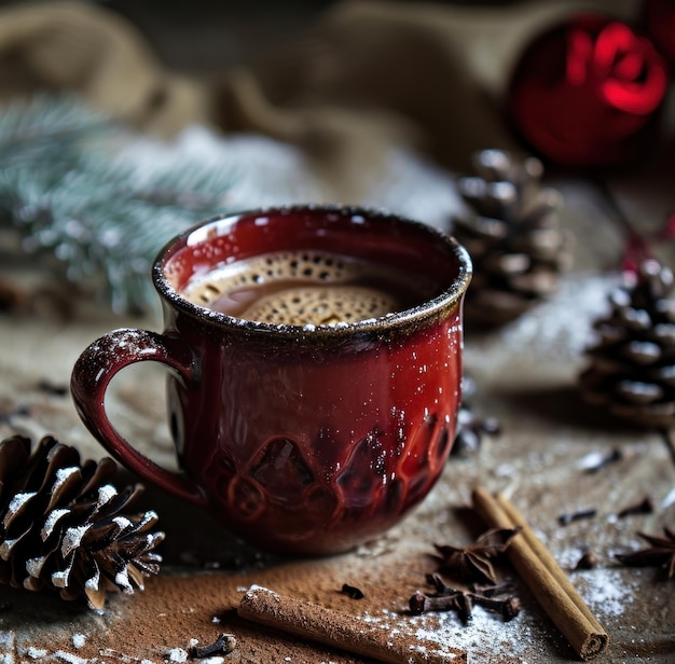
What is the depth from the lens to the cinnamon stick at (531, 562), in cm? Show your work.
Opposite edges: (478, 486), (596, 655)
Actual size across the line of sight: about 6.2 cm
Size in pixels = sqrt((596 - 478)^2 + (655 - 486)^2) = 206 px
Focal length: about 1590 px
Depth = focal length * actual size / size in pixels = 1590 * 6.2 / 206 = 47.9 cm
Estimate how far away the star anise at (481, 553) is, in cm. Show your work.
Opposite edges: (436, 552), (518, 530)
Actual size across the line of sight: about 2.6 cm
Size in pixels = sqrt((518 - 436)^2 + (552 - 530)^2) = 85 px
Depth = focal length * actual size / size in pixels = 1590 * 2.6 / 85 = 48.6 cm
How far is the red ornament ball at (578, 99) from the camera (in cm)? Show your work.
Opposite edges: (509, 90), (666, 90)
Actual size across the line of sight: about 7.2 cm
Size in pixels = 666 - 509 = 157 px
Depth = focal length * actual size / size in pixels = 1590 * 7.2 / 157 = 72.9 cm
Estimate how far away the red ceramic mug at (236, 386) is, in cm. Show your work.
Opposite edges: (70, 379), (460, 379)
Actual size across the line of sight: about 11.4 cm
Size in pixels = 460 - 70 = 390 px
Depth = focal length * actual size / size in pixels = 1590 * 11.4 / 390 = 46.5 cm
